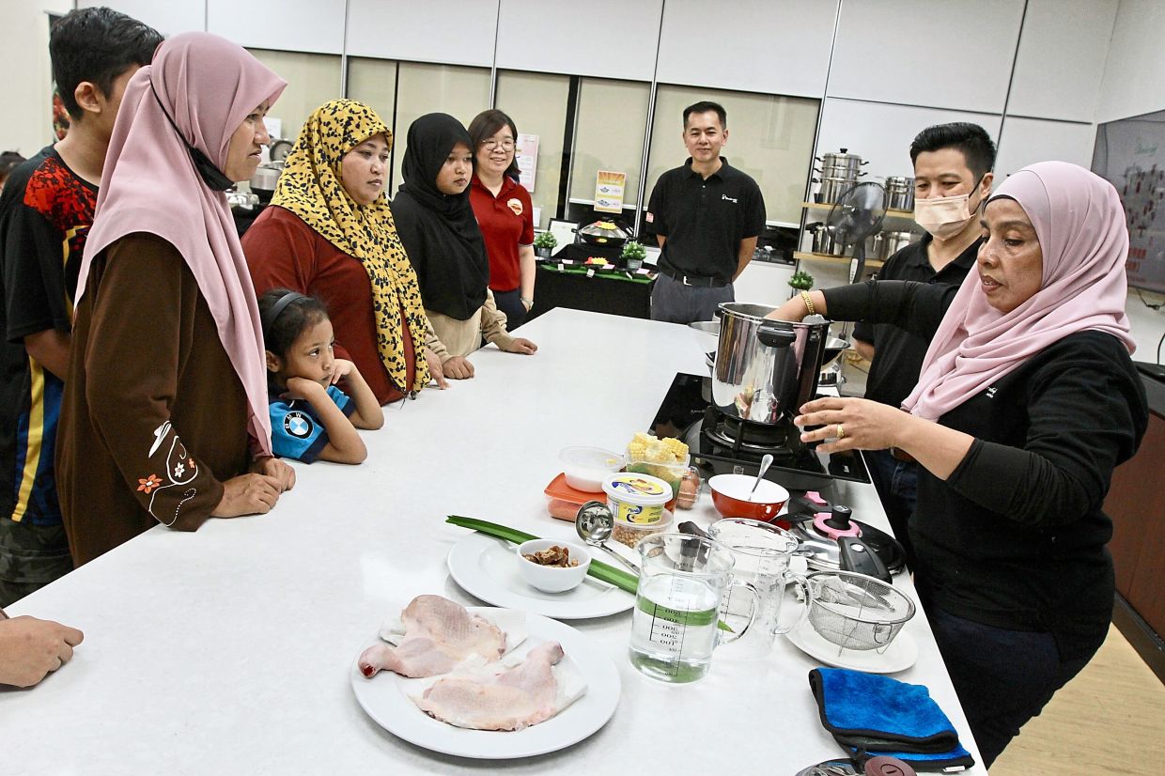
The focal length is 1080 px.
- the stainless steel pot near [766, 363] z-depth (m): 1.77
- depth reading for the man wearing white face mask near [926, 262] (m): 2.49
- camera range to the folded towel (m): 1.14
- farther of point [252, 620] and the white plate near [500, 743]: point [252, 620]
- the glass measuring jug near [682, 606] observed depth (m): 1.20
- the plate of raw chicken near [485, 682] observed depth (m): 1.12
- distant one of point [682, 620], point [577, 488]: point [577, 488]
